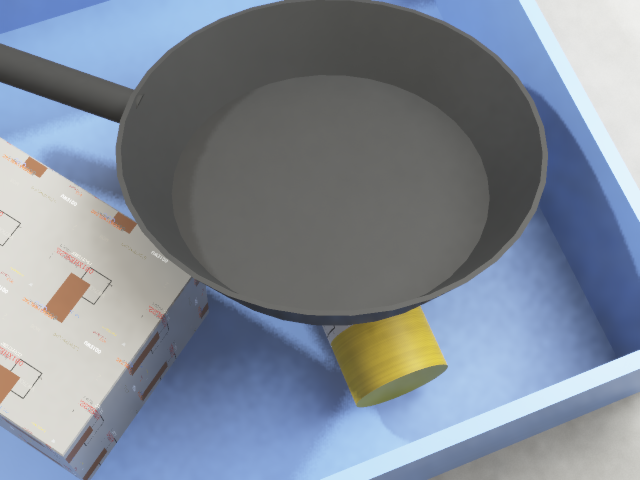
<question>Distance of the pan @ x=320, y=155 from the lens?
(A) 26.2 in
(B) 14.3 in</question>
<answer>A</answer>
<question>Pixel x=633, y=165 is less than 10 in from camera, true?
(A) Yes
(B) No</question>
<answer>B</answer>
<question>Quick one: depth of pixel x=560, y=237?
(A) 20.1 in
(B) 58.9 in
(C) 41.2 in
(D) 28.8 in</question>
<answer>D</answer>
